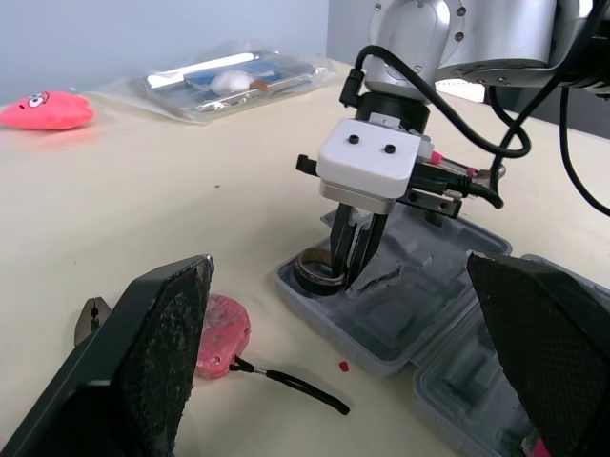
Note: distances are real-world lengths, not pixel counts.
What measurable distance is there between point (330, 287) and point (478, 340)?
10.7 cm

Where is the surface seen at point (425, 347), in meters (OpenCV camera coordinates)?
(0.075, 0.075, 0.240)

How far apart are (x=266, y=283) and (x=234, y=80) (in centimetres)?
44.8

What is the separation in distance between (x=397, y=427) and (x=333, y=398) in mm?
38

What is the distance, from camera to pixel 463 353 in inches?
9.52

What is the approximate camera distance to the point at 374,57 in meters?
0.229

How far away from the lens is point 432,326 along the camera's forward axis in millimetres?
254

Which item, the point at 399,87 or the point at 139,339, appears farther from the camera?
the point at 399,87

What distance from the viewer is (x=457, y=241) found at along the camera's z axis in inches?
13.71

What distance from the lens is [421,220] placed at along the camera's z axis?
1.212 feet

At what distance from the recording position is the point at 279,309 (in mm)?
269

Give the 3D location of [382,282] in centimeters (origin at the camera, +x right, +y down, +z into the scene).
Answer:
(5.8, 4.0, 29.2)

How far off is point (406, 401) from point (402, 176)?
0.132 metres

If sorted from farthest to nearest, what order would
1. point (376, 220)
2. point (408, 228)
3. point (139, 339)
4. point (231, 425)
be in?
point (408, 228)
point (376, 220)
point (231, 425)
point (139, 339)

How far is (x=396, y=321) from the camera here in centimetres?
25.9

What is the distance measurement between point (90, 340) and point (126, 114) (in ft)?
1.925

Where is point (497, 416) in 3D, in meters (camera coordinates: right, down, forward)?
(0.105, 0.103, 0.207)

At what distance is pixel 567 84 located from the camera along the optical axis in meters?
0.220

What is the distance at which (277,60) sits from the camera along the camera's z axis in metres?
0.758

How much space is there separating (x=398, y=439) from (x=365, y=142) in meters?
0.160

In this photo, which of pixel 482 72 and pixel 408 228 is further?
pixel 408 228

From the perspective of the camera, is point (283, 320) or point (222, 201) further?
point (222, 201)

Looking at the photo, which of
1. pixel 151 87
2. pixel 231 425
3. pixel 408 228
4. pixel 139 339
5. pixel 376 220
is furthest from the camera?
pixel 151 87
